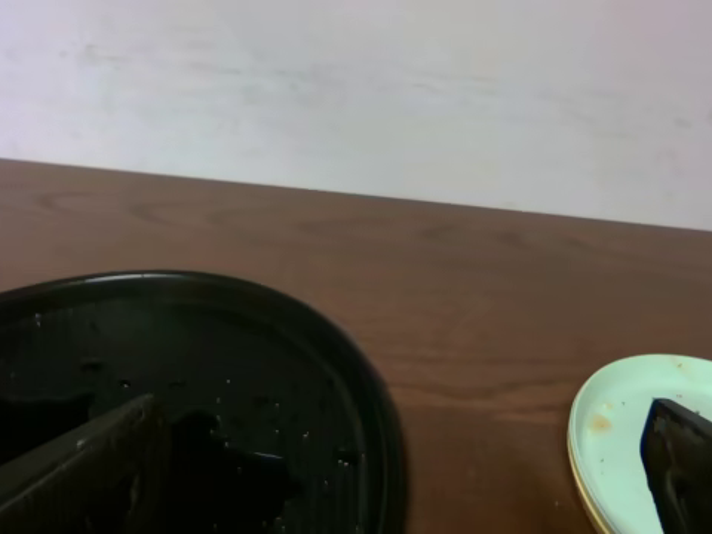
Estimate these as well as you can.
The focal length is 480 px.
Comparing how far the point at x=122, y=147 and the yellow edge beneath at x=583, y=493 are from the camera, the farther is the point at x=122, y=147.
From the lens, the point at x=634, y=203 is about 57 centimetres away.
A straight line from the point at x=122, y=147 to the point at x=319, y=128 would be 25 centimetres long.
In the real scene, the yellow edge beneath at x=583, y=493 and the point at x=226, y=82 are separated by 53 centimetres, point to point.
